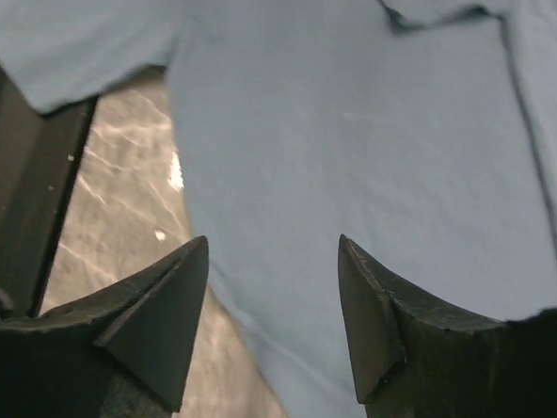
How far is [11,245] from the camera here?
0.275m

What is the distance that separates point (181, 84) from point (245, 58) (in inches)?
2.27

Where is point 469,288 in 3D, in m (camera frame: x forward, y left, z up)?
(0.293, -0.153, -0.063)

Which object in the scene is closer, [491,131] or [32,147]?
[32,147]

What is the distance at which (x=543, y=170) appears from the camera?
31.1 cm

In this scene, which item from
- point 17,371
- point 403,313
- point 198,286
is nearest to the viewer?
point 17,371

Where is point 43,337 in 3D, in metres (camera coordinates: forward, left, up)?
(0.051, 0.032, -0.017)

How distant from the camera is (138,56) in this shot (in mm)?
299

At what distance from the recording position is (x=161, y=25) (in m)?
0.308

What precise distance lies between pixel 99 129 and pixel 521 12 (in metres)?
0.391

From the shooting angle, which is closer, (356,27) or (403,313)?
(403,313)

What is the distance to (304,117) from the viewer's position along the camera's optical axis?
30.5cm

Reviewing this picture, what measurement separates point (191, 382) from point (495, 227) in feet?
0.881

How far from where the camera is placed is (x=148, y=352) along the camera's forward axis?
0.088m

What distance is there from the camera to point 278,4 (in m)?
0.319

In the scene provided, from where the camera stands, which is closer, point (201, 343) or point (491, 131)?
point (201, 343)

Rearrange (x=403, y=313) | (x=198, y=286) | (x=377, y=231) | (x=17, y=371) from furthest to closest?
(x=377, y=231)
(x=198, y=286)
(x=403, y=313)
(x=17, y=371)

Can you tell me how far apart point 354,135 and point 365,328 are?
233mm

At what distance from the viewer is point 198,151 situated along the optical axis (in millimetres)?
295

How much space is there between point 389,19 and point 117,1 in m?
0.237

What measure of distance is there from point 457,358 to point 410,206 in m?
0.266

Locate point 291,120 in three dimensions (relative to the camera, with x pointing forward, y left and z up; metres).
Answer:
(0.304, -0.011, 0.073)

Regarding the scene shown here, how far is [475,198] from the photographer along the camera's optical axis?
304 millimetres
